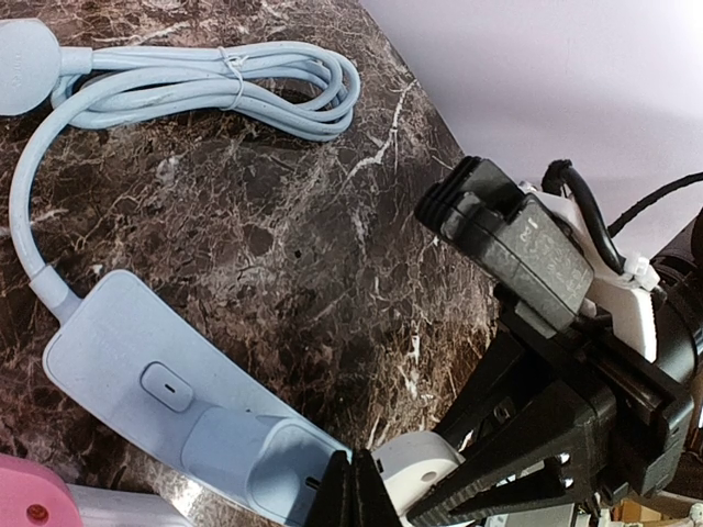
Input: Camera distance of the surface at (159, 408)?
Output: 103 mm
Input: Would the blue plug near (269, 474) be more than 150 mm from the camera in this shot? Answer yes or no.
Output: no
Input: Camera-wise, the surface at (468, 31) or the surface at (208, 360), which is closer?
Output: the surface at (208, 360)
